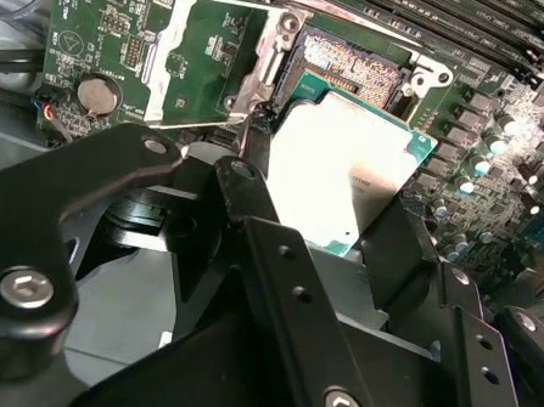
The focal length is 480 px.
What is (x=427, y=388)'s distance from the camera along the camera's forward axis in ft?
0.274

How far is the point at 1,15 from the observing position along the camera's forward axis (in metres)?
0.252

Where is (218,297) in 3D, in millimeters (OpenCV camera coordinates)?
(-10, 18, 95)

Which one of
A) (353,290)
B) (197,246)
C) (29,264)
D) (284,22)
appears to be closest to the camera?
(29,264)

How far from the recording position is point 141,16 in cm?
23.4

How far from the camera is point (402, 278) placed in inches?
5.09

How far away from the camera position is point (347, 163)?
0.471 ft

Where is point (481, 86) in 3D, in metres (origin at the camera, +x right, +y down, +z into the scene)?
(0.108, -0.060, 0.243)

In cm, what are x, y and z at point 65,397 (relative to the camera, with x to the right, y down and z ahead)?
(-2.7, 2.5, 6.3)

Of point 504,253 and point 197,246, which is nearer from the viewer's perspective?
point 197,246

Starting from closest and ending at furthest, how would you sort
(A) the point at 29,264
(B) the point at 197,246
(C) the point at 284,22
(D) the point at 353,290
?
1. (A) the point at 29,264
2. (B) the point at 197,246
3. (C) the point at 284,22
4. (D) the point at 353,290

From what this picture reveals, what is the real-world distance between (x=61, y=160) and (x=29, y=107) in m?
0.220

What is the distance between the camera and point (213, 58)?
0.800 feet

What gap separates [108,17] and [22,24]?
0.055 metres

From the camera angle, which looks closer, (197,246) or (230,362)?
(230,362)

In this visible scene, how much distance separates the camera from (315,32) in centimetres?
23.0

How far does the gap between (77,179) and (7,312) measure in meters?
0.032

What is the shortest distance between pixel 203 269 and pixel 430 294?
55mm

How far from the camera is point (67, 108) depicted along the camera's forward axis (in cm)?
26.4

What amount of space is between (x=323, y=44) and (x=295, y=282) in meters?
0.178

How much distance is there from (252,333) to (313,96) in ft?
0.275

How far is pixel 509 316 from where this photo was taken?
0.359 ft

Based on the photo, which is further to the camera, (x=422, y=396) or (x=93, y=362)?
(x=93, y=362)
